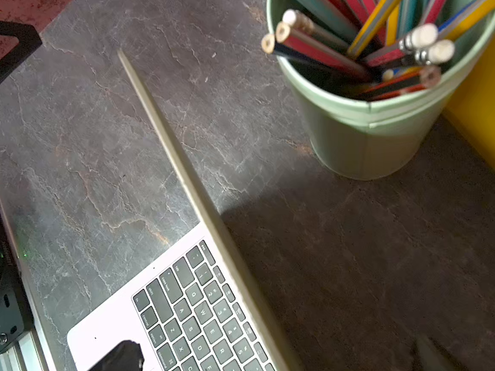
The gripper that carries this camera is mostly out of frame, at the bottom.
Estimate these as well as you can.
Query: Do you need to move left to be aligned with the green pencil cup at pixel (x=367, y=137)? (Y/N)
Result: N
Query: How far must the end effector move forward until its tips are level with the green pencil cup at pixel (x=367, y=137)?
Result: Looks like 90 millimeters.
